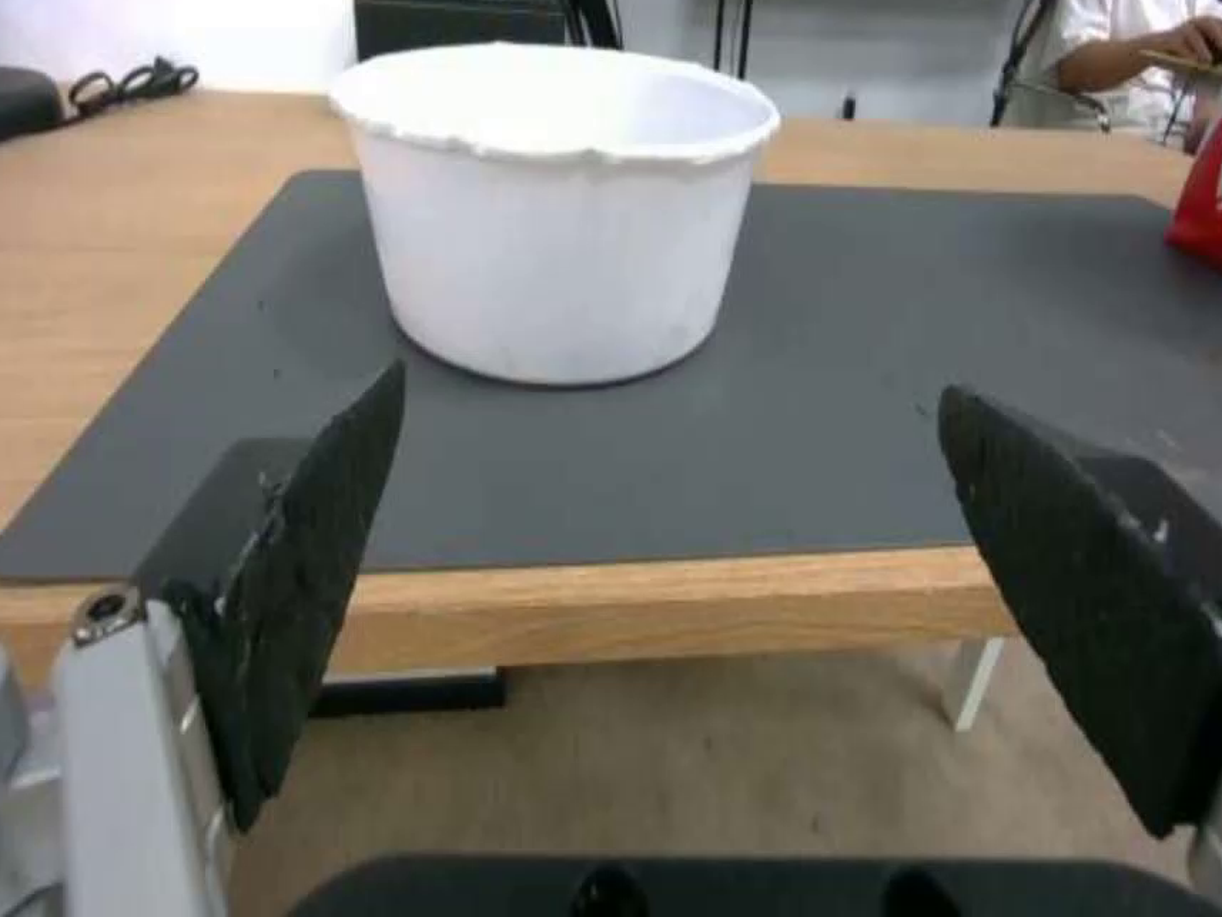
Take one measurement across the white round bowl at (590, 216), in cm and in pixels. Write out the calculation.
True span ≈ 18.7 cm
Edges: (368, 205), (739, 225)
Span in pixels = sqrt((739 - 368)^2 + (225 - 205)^2) = 372 px
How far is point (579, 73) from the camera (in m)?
0.478
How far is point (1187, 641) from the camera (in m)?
0.076
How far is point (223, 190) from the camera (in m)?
0.549
